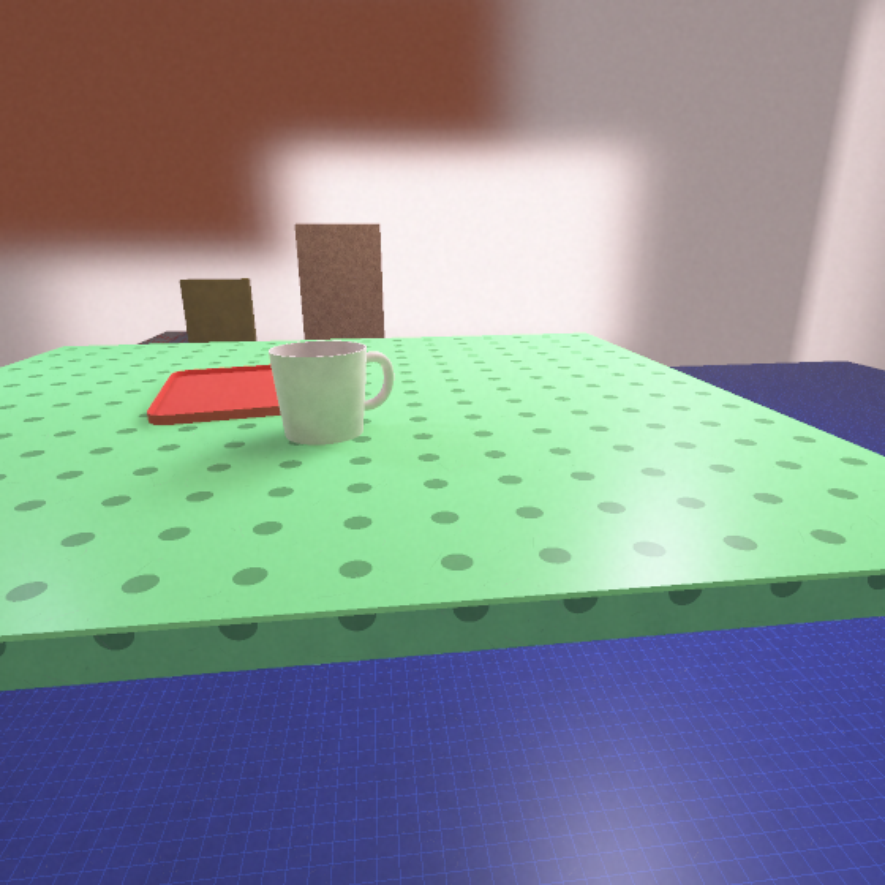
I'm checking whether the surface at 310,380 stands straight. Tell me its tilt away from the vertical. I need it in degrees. 5
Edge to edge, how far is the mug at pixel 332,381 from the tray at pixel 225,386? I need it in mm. 35
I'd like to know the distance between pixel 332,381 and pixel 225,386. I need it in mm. 276
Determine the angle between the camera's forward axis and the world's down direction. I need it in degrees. 71
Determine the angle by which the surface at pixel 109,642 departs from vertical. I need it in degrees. 1
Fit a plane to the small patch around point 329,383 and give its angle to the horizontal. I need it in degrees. 85
